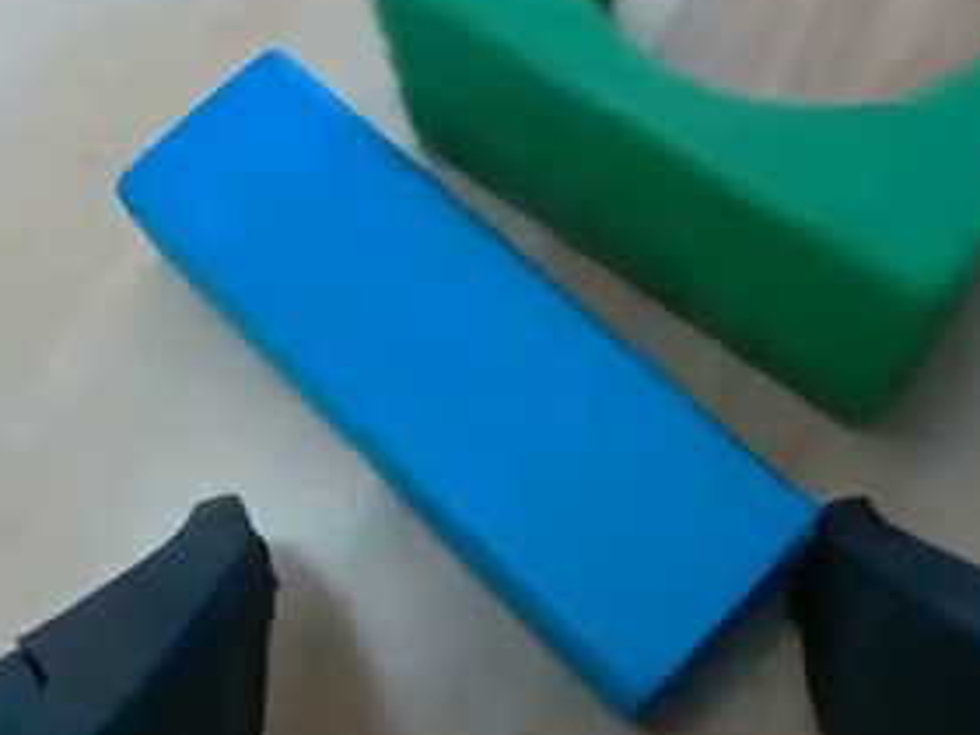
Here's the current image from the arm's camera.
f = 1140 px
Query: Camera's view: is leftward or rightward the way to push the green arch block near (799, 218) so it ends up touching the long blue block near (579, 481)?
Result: leftward
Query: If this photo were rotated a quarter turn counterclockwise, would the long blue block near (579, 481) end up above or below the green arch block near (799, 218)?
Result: below
